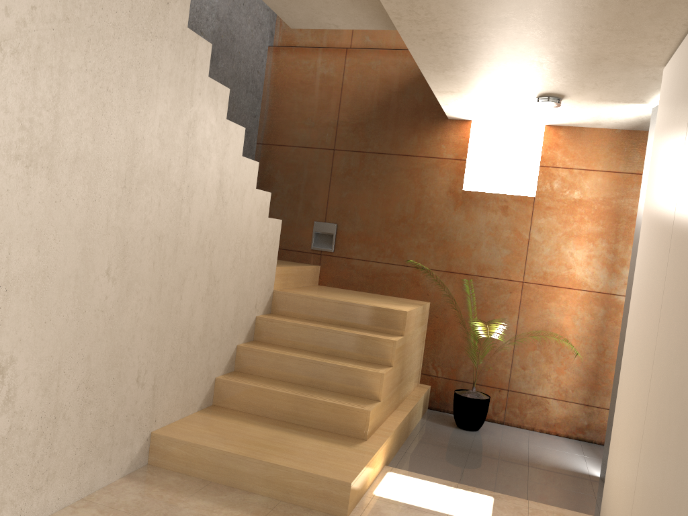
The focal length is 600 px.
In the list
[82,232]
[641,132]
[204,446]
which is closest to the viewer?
[82,232]

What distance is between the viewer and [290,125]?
5.61 meters

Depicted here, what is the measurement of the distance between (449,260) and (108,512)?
11.0 feet

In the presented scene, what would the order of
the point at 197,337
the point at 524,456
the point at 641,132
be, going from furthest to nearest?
the point at 641,132 > the point at 524,456 > the point at 197,337

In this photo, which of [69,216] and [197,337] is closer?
[69,216]

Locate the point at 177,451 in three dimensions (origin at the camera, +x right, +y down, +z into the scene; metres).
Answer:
(-0.89, 1.04, 3.20)

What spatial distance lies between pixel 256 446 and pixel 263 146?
3.24m

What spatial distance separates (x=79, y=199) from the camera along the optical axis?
99.1 inches

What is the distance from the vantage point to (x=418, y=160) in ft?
17.2

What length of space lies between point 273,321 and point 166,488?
1520mm

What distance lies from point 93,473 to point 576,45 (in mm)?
3211

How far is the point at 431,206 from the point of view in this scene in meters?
5.20

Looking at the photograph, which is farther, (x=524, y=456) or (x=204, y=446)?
(x=524, y=456)

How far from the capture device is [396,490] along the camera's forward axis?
3316mm

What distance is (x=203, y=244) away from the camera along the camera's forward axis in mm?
3508

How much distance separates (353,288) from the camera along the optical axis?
5.41 metres

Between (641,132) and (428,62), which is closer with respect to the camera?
(428,62)

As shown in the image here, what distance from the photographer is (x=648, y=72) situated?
335 cm

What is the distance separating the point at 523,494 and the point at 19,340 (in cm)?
287

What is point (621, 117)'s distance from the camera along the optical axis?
173 inches

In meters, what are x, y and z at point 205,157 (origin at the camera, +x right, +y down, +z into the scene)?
(-0.79, -0.57, 3.41)

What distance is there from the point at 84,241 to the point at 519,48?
242 centimetres

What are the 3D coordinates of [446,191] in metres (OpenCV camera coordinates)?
(0.89, -0.58, 5.17)
